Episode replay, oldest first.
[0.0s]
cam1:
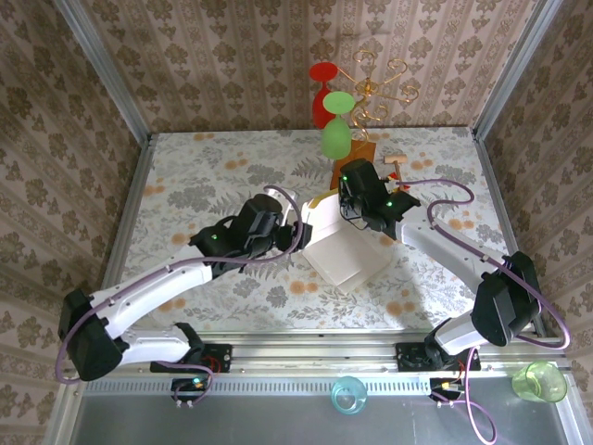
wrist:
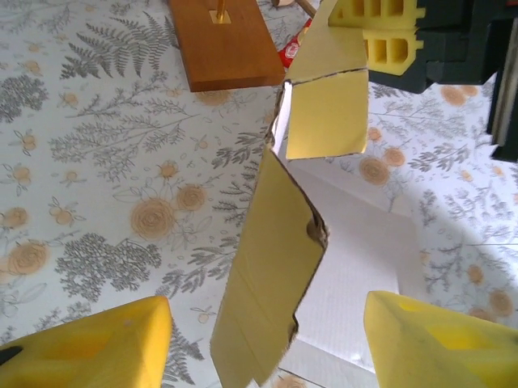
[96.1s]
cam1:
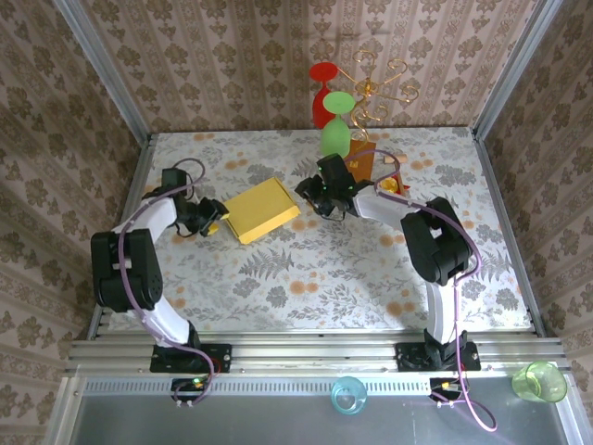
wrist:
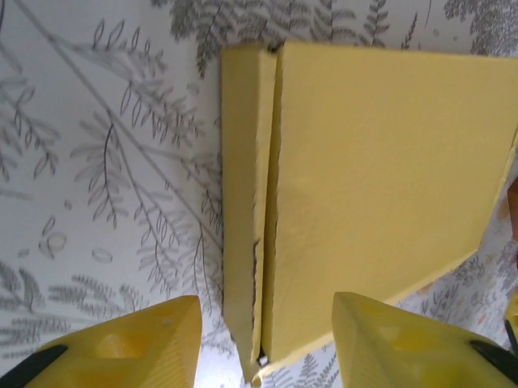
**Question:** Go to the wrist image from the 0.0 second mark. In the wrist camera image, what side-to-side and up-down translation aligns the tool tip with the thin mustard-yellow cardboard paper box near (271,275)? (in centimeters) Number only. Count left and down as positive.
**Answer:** [-0.1, -1.1]

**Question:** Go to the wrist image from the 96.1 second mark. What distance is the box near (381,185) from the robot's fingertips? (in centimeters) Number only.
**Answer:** 7.9

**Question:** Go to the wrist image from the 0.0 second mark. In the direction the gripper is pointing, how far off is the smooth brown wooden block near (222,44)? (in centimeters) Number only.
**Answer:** 36.3

